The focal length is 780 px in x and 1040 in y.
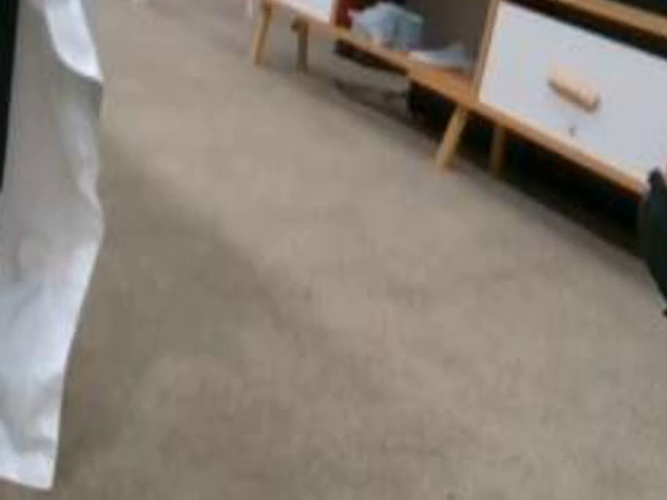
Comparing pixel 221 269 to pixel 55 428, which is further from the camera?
pixel 221 269

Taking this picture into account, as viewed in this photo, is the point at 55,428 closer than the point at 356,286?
Yes

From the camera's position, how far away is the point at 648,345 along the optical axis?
1.407 m

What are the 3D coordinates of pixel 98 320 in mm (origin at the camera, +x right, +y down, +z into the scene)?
(-299, 67, 965)

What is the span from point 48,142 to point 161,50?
1718 millimetres

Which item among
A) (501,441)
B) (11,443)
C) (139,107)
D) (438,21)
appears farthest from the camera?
(438,21)

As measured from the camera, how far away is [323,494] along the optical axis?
0.816 meters

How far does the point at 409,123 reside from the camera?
2340 mm

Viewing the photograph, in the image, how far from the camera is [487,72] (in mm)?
1880

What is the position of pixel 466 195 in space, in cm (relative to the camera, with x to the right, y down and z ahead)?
(30.9, -9.8, 186.8)

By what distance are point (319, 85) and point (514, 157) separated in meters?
0.620

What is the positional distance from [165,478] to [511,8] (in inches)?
53.46

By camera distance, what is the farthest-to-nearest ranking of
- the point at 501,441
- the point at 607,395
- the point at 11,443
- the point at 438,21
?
the point at 438,21 > the point at 607,395 > the point at 501,441 > the point at 11,443

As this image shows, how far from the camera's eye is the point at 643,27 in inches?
64.88

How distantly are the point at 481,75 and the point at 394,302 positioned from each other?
30.44 inches

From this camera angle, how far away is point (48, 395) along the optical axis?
69.0 cm

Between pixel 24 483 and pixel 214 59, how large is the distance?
179.0 centimetres

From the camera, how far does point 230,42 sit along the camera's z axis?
2.672 meters

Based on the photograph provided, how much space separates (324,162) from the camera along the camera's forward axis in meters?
1.788

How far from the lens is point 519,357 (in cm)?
122.6

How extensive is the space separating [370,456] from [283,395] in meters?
0.121

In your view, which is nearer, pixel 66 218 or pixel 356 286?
pixel 66 218

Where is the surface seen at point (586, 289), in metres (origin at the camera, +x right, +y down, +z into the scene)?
(0.481, 0.056, 1.549)
